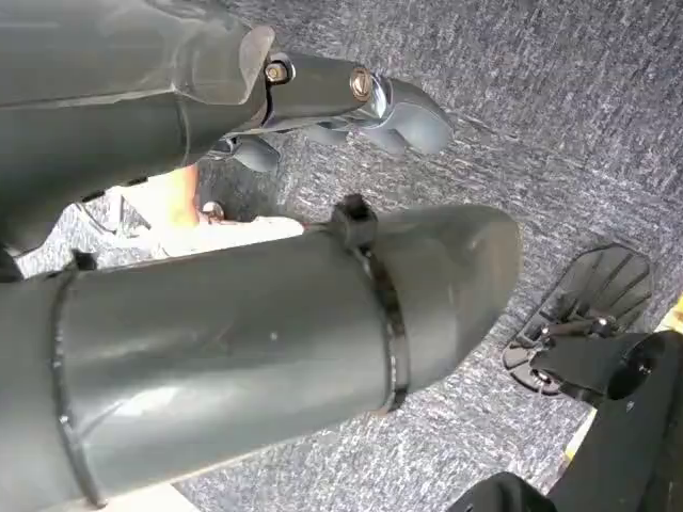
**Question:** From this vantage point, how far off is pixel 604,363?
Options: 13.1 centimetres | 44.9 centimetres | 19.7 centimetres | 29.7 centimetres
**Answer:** 29.7 centimetres

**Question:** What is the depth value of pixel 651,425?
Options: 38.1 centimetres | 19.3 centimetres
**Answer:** 19.3 centimetres

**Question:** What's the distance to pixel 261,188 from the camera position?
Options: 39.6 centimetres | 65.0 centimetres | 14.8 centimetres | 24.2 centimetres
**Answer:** 65.0 centimetres

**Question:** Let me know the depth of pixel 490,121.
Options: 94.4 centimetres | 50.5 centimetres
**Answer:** 50.5 centimetres

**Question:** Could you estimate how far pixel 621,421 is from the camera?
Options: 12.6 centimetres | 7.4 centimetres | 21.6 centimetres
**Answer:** 21.6 centimetres

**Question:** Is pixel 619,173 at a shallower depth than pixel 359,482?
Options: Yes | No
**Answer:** Yes

